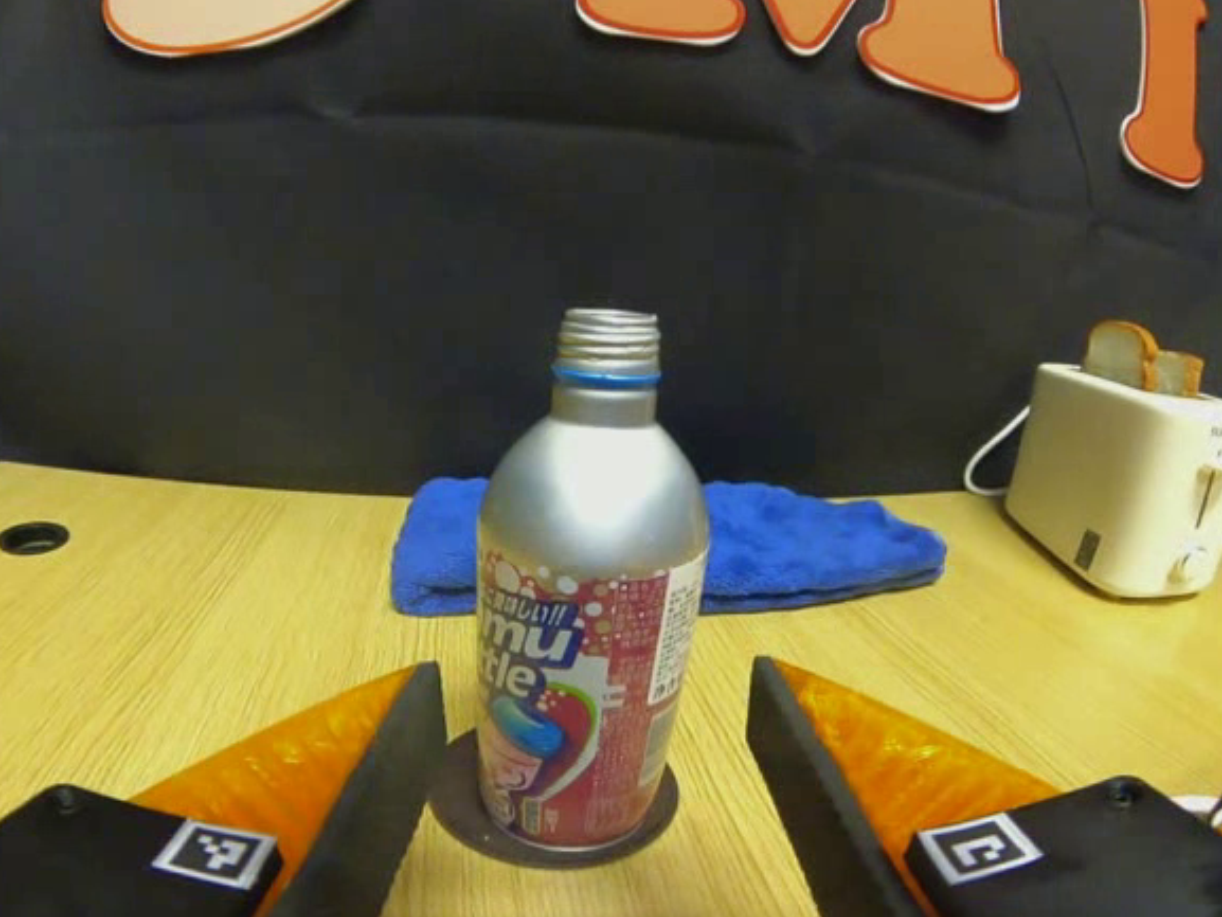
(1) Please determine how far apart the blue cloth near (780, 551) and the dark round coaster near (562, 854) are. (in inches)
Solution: 9.4 inches
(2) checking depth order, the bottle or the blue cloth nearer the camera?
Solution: The bottle
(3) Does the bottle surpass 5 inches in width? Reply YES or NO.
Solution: NO
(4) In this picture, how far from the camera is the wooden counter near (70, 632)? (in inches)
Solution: 9.2 inches
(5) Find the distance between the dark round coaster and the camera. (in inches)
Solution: 6.3 inches
